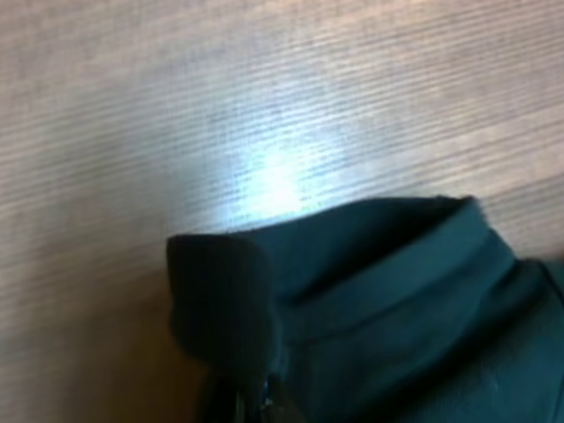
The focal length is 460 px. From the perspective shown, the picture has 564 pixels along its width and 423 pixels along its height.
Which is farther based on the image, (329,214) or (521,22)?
(521,22)

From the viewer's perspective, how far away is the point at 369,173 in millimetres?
187

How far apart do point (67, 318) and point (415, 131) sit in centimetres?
15.2

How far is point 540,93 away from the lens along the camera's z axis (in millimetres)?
202

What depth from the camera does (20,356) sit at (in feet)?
0.523

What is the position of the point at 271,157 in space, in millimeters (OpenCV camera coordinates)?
(-4, -21, 180)

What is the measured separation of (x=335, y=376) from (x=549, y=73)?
15.5cm

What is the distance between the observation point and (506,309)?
18.5 centimetres

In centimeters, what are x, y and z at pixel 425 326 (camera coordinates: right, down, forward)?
(5.4, 4.4, 17.8)

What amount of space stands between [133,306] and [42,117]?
77 millimetres

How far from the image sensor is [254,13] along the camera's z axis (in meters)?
0.182

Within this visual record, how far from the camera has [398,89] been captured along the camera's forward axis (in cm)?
19.1

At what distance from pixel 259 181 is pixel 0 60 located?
0.343 ft

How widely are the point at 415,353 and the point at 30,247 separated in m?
0.148

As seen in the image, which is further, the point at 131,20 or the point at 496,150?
the point at 496,150

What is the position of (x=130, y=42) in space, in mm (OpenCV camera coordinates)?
(-57, -64, 173)

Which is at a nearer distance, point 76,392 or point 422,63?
point 76,392

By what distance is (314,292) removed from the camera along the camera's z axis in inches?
6.82

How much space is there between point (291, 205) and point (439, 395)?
0.291 feet

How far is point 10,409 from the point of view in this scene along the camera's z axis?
6.21 inches

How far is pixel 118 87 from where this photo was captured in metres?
0.171
